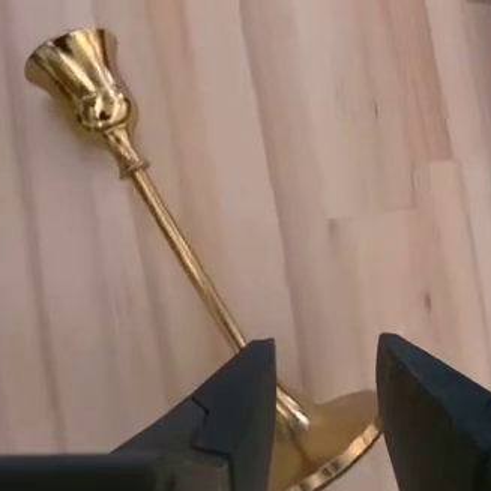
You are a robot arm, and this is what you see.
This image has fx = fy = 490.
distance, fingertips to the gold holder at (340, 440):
1.8 inches.
